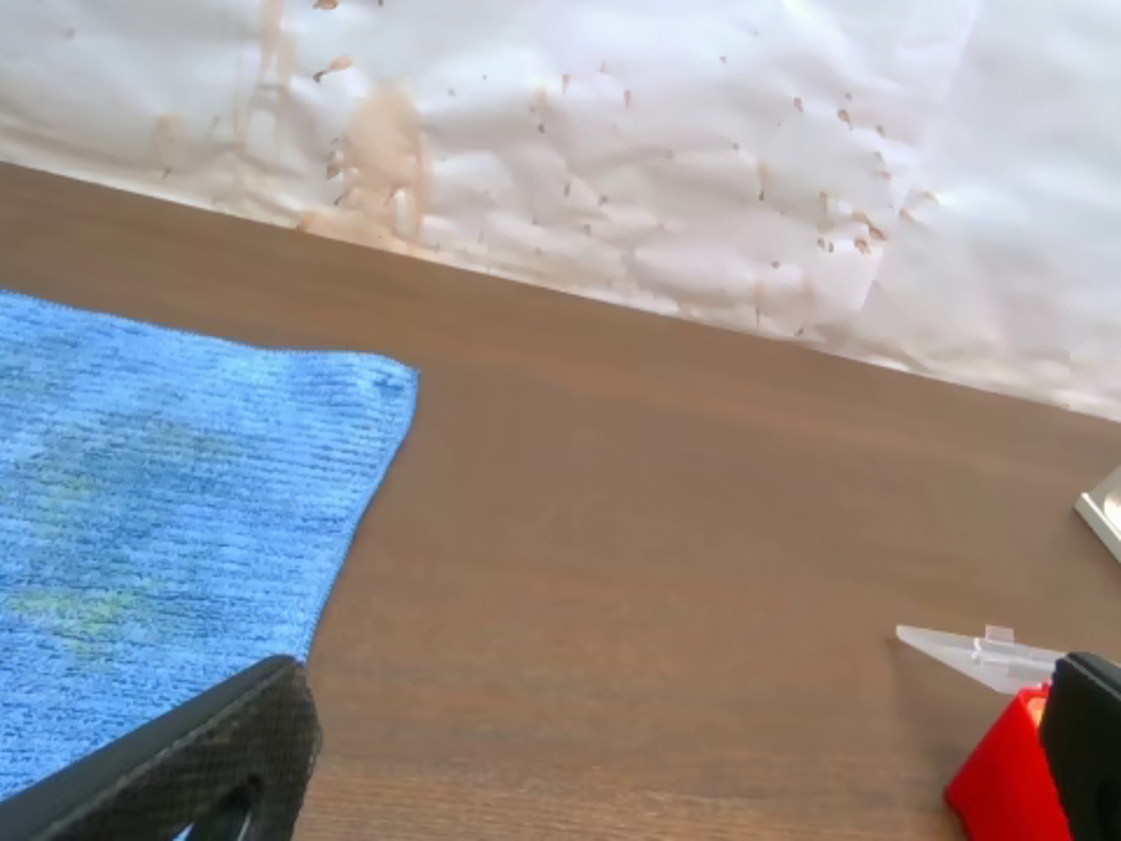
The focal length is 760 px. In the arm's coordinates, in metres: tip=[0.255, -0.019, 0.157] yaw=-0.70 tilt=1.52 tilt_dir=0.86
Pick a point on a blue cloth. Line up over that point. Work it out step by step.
Blue cloth: at (159, 456)
Spot straight below the gripper: below the picture
Offset right in the picture ≈ -0.195 m
Offset up in the picture ≈ 0.196 m
Picture right, in the arm's axes = (cos(yaw), sin(yaw)) = (cos(-0.70), sin(-0.70)) = (0.765, -0.644)
Picture up, in the arm's axes = (-sin(yaw), cos(yaw)) = (0.644, 0.765)
Move = offset right × picture right + offset up × picture up = -0.195 × (0.765, -0.644) + 0.196 × (0.644, 0.765) = (-0.023, 0.276) m
New position = tip + move = (0.255, -0.019) + (-0.023, 0.276) = (0.232, 0.257) m
Length of the move = √((-0.023)² + 0.276²) = 0.277 m
Lined up already (within 0.02 m)? 0.277 ≥ 0.02, so no
